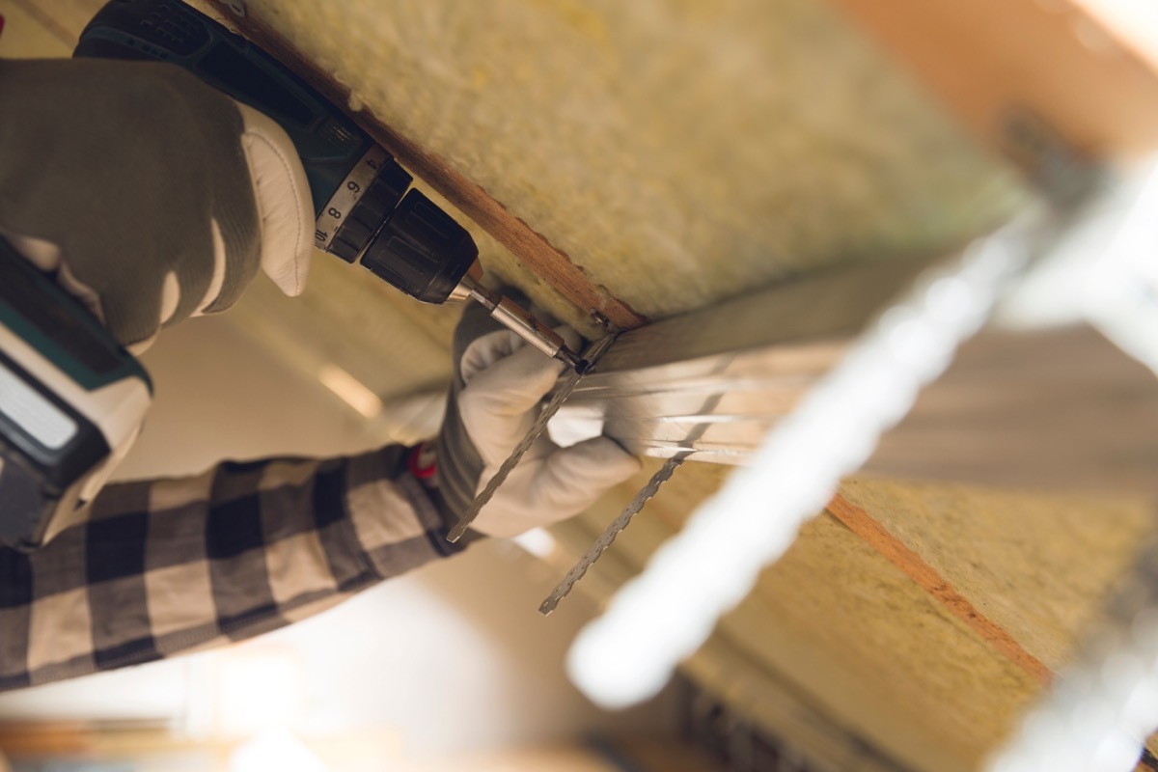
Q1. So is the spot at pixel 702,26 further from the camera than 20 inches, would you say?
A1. No

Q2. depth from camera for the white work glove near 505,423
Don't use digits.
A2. Twenty inches

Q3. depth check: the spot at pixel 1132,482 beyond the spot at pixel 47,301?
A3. No

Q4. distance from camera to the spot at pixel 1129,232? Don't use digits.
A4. Ten inches

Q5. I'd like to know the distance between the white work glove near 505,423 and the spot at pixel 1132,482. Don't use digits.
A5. Twelve inches

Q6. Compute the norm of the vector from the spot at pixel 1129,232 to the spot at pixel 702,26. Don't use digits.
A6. Five inches

